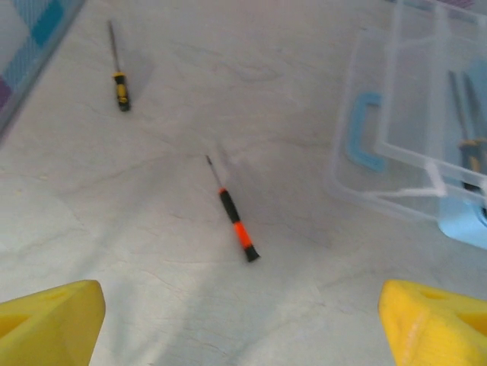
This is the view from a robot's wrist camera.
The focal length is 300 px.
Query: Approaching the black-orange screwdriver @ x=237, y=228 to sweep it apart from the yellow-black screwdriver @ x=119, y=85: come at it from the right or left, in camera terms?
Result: left
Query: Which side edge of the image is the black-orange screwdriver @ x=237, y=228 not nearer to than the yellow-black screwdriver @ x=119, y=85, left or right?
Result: left
